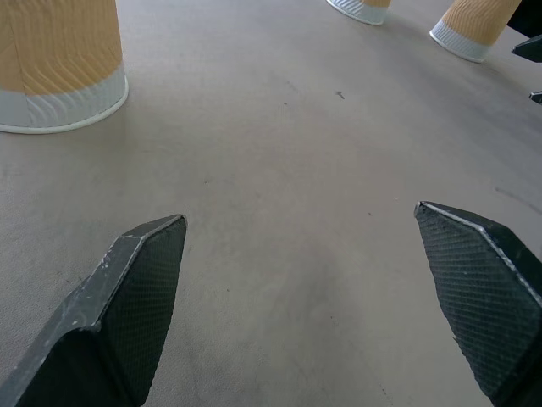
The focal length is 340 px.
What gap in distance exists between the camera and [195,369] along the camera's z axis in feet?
0.33

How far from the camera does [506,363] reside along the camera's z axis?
6.2 centimetres

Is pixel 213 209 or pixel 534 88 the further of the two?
pixel 534 88

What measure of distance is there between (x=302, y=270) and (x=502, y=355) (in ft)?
0.26

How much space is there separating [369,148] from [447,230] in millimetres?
133

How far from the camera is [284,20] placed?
30.3 centimetres

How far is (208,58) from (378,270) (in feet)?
0.56

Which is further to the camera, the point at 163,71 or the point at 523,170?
the point at 523,170

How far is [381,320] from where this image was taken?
13.1 cm

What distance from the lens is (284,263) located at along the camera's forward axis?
135 millimetres

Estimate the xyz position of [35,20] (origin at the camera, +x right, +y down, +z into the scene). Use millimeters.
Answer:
(-87, -68, 120)

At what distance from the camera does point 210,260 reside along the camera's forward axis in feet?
0.41

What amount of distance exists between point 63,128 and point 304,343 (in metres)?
0.13

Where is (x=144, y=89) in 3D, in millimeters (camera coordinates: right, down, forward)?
(-68, -63, 178)

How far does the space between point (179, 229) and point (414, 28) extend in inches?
17.68

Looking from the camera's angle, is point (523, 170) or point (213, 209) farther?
point (523, 170)

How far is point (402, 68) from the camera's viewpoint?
1.038 feet

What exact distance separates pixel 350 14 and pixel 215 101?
0.856ft

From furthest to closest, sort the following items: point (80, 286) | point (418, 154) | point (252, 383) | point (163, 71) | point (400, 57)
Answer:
point (400, 57), point (418, 154), point (163, 71), point (252, 383), point (80, 286)

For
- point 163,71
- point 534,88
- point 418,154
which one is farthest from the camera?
point 534,88

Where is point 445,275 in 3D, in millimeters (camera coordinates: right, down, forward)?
(45, 18, 85)

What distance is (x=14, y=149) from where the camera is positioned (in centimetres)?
12.9

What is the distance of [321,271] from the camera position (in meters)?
0.14
